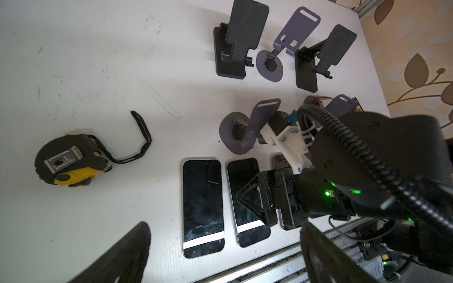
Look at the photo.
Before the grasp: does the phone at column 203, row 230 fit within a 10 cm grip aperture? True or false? True
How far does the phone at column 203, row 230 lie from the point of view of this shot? 26.7 cm
